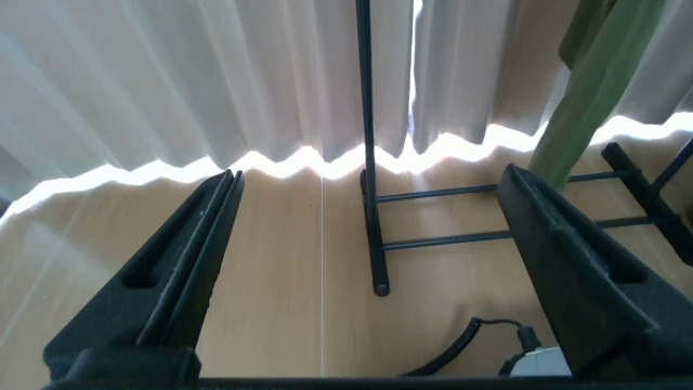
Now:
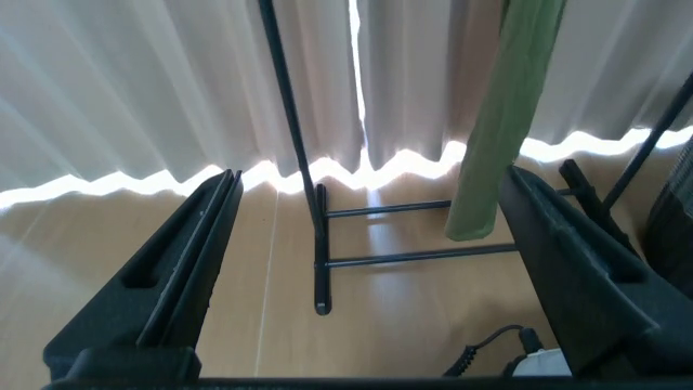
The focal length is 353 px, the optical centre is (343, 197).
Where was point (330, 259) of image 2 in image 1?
[384, 242]
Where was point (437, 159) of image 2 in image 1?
[480, 143]
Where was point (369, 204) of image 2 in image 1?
[416, 188]
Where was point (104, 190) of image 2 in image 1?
[142, 179]
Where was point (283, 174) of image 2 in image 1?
[326, 160]
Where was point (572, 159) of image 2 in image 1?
[615, 143]
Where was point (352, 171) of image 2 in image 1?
[396, 156]
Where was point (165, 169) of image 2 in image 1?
[207, 156]
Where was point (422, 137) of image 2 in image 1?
[467, 121]
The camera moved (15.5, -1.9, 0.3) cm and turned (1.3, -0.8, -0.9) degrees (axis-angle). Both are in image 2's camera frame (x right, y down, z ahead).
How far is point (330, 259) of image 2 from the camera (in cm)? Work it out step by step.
Match in image 1: (384, 242)
Lens distortion: small
With the camera's turn undone = (384, 242) rotated by (-1.3, 0.8, 0.9) degrees = (388, 251)
Shift in x = 388 − 330 = 58 px
Pixels from centre = 388 − 343 = 45 px
Depth = (focal length × move right − pixels from centre × move ahead) ÷ shift = (353 × 15.5 − 45 × 0.3) ÷ 58 = (5471.5 − 13.5) ÷ 58 = 5458 ÷ 58 = 94.1 cm
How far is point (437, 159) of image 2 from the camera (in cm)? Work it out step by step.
Match in image 1: (480, 143)
Lens distortion: small
With the camera's turn undone = (480, 143) rotated by (-1.3, 0.8, 0.9) degrees = (486, 153)
Shift in x = 486 − 437 = 49 px
Pixels from centre = 486 − 343 = 143 px
Depth = (focal length × move right − pixels from centre × move ahead) ÷ shift = (353 × 15.5 − 143 × 0.3) ÷ 49 = (5471.5 − 42.9) ÷ 49 = 5428.6 ÷ 49 = 110.8 cm
